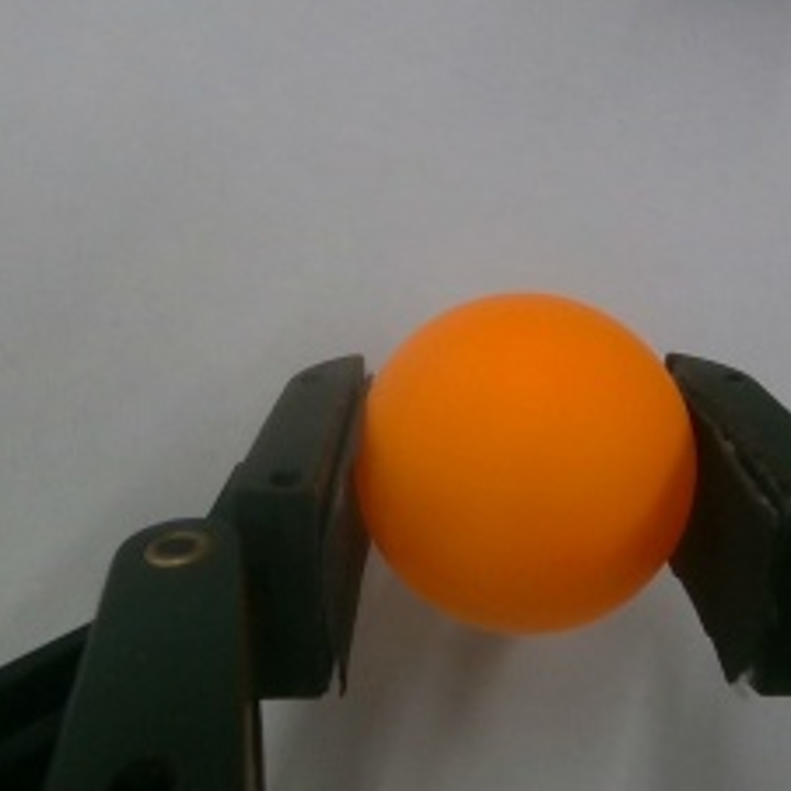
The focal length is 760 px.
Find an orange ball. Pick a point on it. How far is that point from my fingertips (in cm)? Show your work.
Where the fingertips would meet: pixel (506, 421), depth ≈ 11.4 cm
Orange ball: pixel (526, 470), depth ≈ 6.6 cm
Forward = object depth - fingertip depth = 6.6 - 11.4 = -4.8 cm
Right of the fingertips ≈ -0.2 cm
Down from the fingertips ≈ 0.1 cm
Straight-line distance = √(forward² + right² + down²) = √((-4.8)² + (-0.2)² + 0.1²) = 4.8 cm
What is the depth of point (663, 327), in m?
0.157
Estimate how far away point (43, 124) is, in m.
0.158
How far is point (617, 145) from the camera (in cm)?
18.3
